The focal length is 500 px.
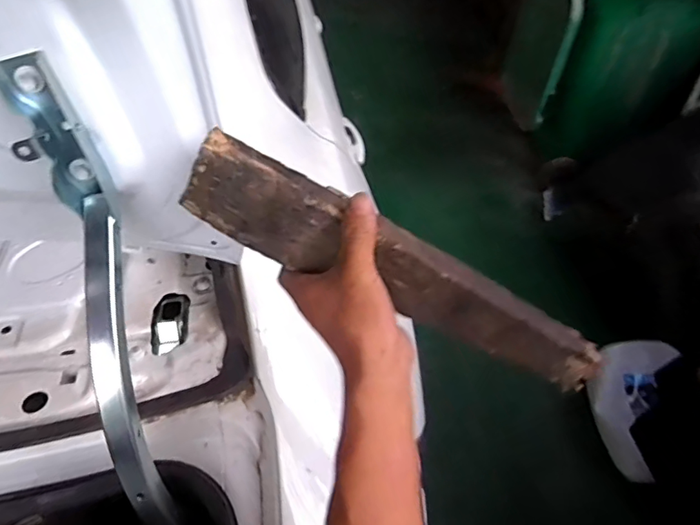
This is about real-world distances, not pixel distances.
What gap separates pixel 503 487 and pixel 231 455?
1.201m

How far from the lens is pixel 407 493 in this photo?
13.21 inches

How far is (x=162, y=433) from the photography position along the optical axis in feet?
1.591

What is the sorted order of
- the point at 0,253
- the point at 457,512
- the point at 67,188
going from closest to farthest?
the point at 67,188
the point at 0,253
the point at 457,512

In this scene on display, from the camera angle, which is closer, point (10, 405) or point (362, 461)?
point (362, 461)

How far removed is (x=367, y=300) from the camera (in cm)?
34.3

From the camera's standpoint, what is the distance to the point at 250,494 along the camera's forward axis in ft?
1.595

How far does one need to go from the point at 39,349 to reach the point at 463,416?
49.64 inches

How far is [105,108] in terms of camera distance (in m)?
0.349

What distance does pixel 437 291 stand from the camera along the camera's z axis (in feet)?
1.315

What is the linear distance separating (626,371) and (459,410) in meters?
0.537

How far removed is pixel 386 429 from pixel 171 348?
11.48 inches

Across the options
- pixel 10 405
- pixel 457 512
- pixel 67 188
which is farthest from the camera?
pixel 457 512

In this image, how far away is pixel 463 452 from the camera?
59.38 inches

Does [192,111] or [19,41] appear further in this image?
[192,111]

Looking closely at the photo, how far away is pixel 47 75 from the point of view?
31.8cm

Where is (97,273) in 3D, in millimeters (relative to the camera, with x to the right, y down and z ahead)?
(-182, 8, 350)

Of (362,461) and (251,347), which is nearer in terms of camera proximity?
(362,461)

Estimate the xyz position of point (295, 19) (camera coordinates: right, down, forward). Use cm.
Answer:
(-16.1, -71.9, 147.0)

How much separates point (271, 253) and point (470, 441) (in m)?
1.298

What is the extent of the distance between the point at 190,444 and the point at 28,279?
0.970ft

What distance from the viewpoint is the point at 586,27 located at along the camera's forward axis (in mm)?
1994

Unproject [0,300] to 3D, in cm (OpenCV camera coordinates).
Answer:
(-41.0, 4.5, 56.9)
